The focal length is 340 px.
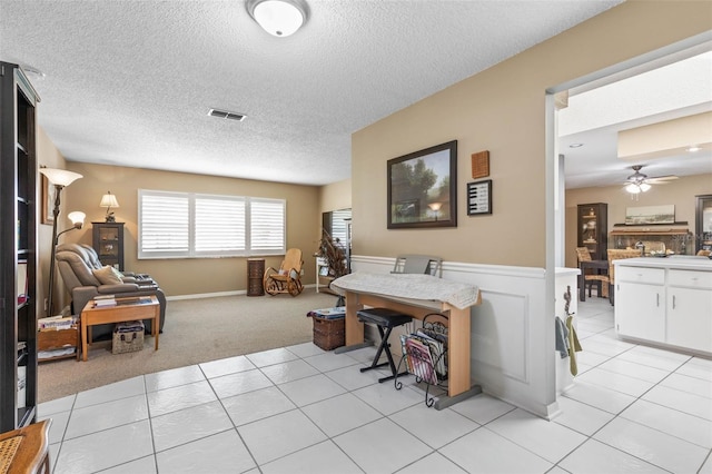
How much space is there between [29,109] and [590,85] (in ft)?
12.7

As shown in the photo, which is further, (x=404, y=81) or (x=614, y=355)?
(x=614, y=355)

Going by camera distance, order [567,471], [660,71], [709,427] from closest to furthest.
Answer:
[567,471]
[709,427]
[660,71]

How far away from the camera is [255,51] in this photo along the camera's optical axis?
7.98 feet

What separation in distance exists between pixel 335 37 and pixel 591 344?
13.6 feet

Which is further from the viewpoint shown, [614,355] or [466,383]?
[614,355]

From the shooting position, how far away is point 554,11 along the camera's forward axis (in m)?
2.01

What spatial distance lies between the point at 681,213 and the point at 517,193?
743 centimetres

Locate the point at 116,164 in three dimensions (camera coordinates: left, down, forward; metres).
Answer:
(4.30, -1.31, 6.03)

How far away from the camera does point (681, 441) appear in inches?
79.6

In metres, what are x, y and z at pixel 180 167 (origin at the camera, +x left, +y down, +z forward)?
(3.28, -1.30, 6.30)

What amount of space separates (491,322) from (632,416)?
1.05 metres

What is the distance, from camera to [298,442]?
2027 mm

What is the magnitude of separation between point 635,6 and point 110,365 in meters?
4.91

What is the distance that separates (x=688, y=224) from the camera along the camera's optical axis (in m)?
7.06

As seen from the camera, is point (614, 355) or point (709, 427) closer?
point (709, 427)

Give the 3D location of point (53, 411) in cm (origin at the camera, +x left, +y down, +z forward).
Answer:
(214, 124, 239)

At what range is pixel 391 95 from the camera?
3195 millimetres

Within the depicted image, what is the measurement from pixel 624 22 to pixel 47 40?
12.0 feet

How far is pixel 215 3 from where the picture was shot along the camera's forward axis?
1.92 metres

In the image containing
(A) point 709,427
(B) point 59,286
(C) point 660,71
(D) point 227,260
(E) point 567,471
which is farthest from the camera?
(D) point 227,260

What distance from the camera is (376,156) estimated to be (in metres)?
3.94

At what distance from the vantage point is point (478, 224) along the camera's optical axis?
2752 millimetres
